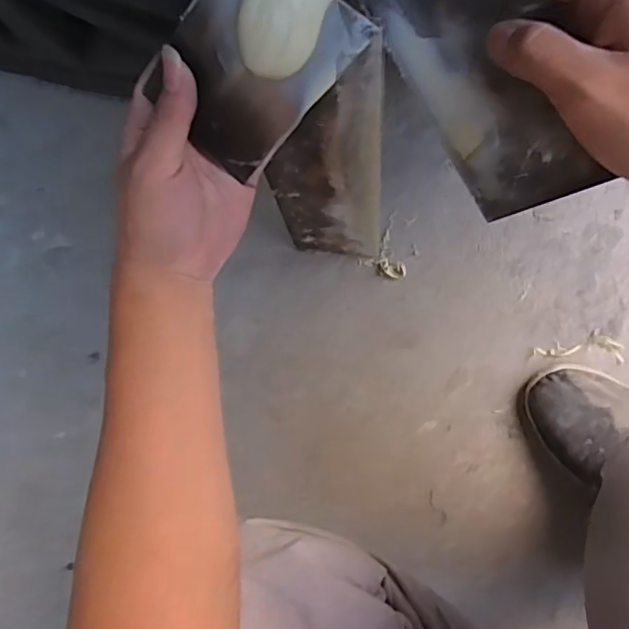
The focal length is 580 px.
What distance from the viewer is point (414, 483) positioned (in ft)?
2.011

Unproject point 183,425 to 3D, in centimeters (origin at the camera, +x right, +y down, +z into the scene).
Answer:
(-7.2, 6.1, 32.9)

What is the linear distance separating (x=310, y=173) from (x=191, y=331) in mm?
170

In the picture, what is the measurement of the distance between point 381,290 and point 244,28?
1.237 ft

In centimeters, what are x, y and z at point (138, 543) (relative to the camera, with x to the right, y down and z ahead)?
(-8.9, 11.6, 30.6)

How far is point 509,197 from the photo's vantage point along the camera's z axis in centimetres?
30.6

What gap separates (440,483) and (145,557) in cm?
37.9

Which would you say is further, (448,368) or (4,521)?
(4,521)

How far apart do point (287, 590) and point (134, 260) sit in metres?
0.225

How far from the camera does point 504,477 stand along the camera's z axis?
601 mm

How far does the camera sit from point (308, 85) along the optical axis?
0.966 feet

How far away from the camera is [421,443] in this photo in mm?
612

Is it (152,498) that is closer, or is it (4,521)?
(152,498)

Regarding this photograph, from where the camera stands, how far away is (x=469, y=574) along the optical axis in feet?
2.008

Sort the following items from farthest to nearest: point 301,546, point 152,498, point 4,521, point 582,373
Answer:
1. point 4,521
2. point 582,373
3. point 301,546
4. point 152,498

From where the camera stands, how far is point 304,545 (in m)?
0.387

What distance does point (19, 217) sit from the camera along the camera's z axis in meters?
0.679

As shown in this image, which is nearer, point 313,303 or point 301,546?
point 301,546

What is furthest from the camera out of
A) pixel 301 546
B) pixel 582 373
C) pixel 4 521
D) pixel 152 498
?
pixel 4 521

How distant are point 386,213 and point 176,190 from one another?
0.329m

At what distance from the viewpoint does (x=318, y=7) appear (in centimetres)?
25.7

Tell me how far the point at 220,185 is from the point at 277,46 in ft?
0.326

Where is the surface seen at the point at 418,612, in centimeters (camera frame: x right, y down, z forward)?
(7.4, 20.9, 41.3)
